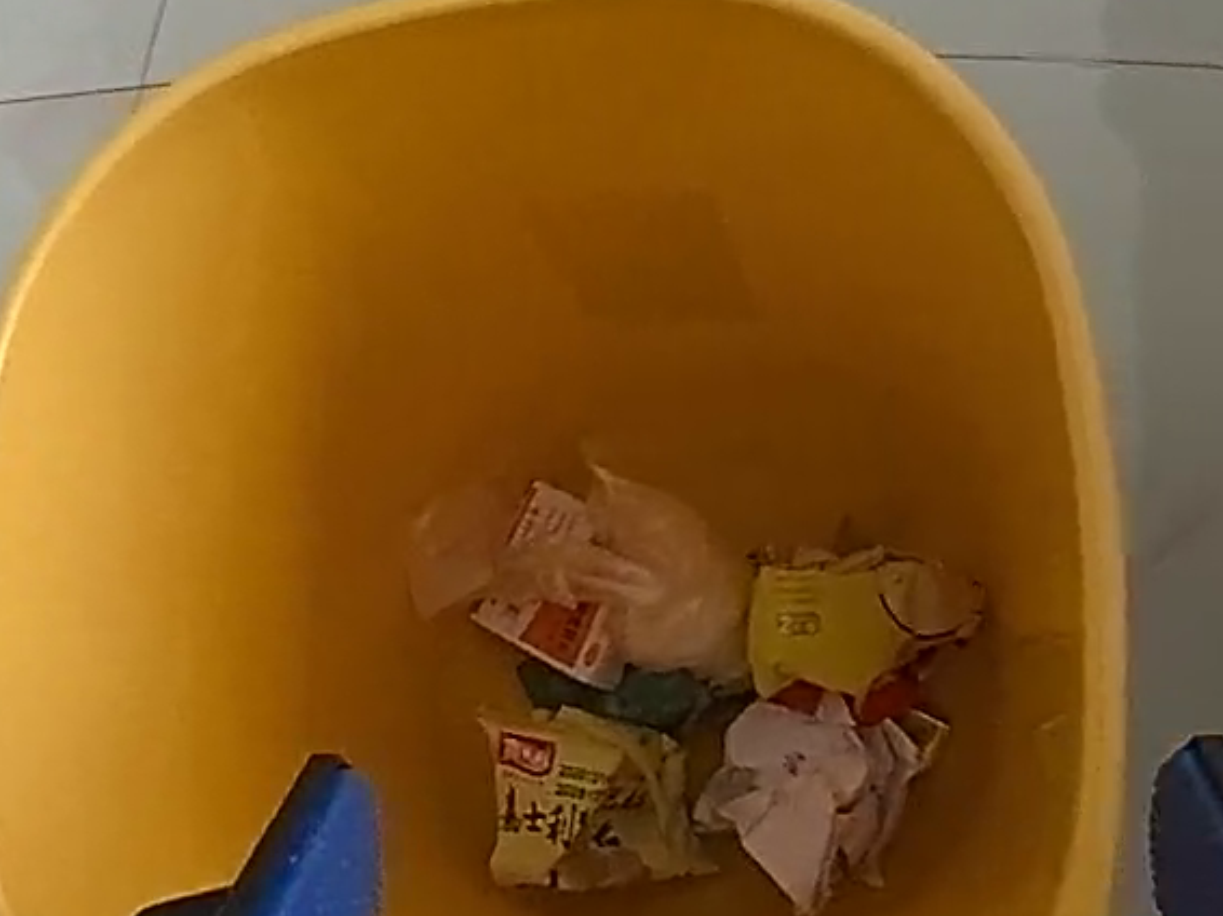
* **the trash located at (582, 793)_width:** 5 cm
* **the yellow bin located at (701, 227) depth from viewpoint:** 31 cm
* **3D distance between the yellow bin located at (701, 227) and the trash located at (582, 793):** 16 cm
